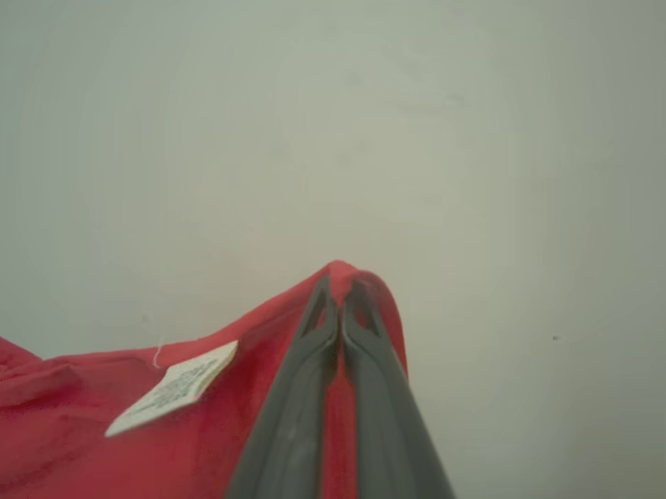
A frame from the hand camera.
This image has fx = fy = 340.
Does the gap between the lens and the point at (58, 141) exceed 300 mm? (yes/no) Yes.
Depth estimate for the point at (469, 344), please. ~44.0 cm.
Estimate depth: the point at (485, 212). ~39.8 cm.
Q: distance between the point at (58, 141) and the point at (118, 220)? ~14.2 cm.
